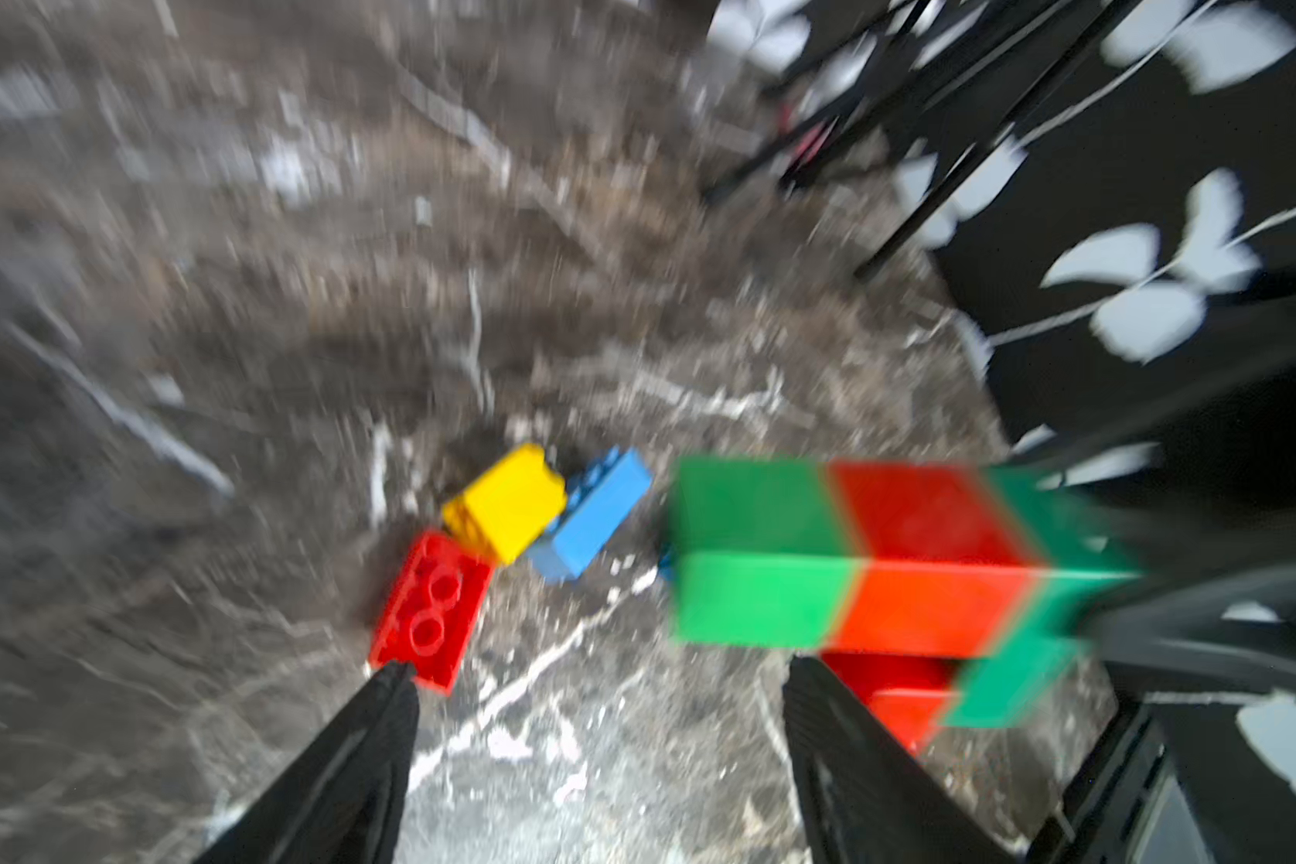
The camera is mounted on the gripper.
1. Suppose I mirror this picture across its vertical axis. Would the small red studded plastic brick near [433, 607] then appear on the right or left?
Right.
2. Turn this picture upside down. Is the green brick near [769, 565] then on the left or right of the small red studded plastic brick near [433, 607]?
Left.
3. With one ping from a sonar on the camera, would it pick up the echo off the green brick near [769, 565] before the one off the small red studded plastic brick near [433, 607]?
Yes.
